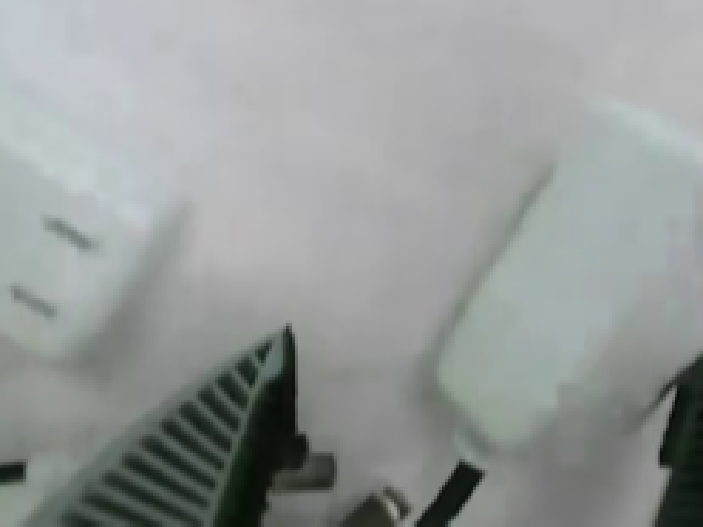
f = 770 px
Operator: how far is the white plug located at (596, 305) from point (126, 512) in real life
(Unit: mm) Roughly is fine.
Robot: 69 mm.
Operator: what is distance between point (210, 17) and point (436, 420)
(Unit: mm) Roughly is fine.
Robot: 79 mm.
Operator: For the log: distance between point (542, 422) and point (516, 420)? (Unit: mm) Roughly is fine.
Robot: 4 mm.
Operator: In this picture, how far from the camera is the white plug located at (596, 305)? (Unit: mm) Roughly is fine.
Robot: 112 mm.
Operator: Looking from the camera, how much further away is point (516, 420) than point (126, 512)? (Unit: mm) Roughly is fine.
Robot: 30 mm.
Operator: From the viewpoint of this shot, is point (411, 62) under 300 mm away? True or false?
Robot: True.
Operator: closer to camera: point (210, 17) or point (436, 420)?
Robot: Point (210, 17).
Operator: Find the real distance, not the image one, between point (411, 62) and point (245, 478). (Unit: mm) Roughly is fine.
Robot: 64 mm.
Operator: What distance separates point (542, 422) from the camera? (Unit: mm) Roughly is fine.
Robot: 117 mm.
